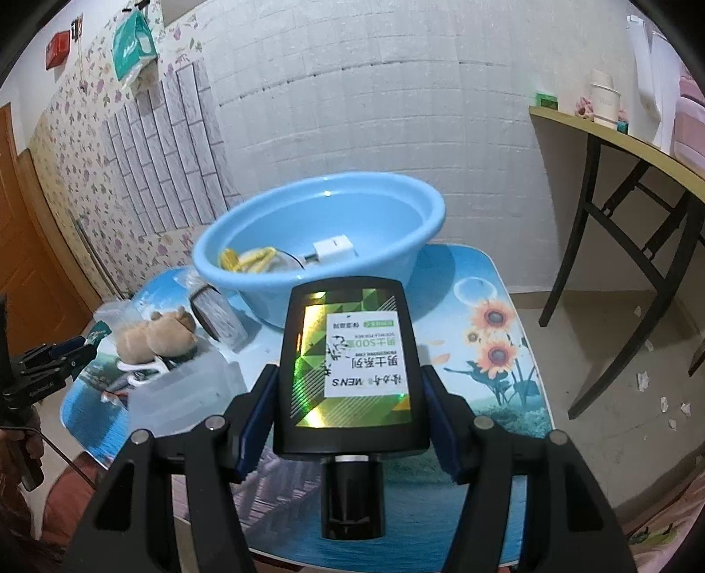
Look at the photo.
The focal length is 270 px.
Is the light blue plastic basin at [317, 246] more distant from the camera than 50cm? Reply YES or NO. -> NO.
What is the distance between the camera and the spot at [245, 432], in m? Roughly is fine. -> 0.07
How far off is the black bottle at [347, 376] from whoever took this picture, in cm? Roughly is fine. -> 10
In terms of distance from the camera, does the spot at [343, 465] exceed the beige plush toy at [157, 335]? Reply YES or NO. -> NO.
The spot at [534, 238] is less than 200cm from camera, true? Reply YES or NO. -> YES.
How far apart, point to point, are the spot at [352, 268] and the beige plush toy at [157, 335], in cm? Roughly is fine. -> 21
